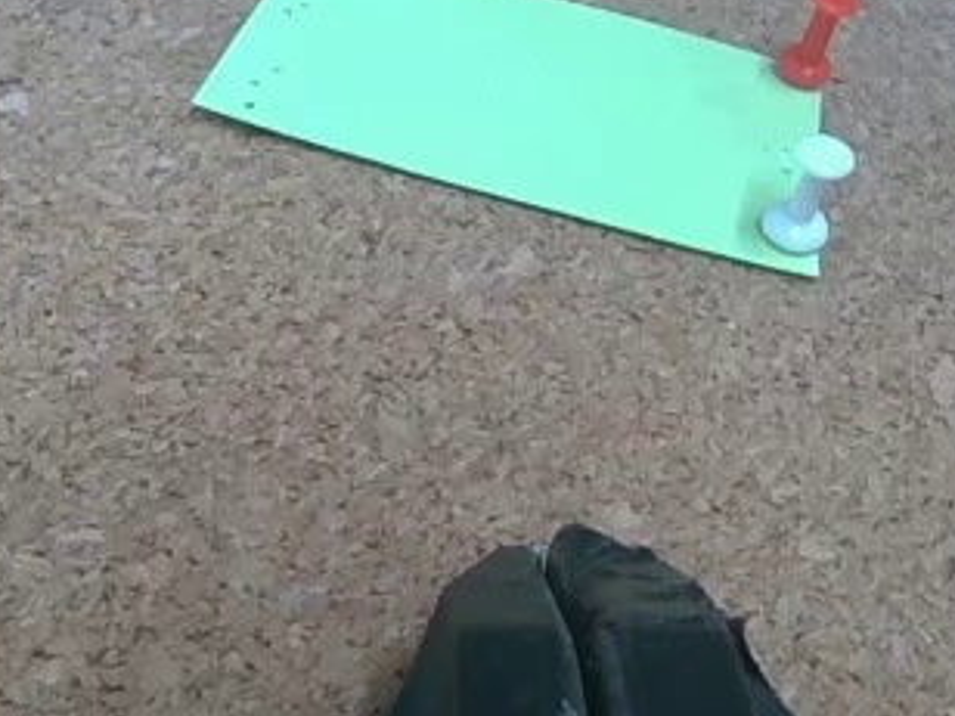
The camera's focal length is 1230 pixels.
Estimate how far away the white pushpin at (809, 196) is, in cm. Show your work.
Real size ~ 1.4 cm
Edge pixels: (784, 248), (838, 140)
Size in the image = sqrt((838 - 784)**2 + (248 - 140)**2) = 121 px
Distance = focal length * real size / size in the image = 1230 * 1.4 / 121 = 14.2 cm
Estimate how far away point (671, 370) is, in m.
0.131
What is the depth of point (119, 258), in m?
0.127
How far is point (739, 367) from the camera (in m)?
0.133
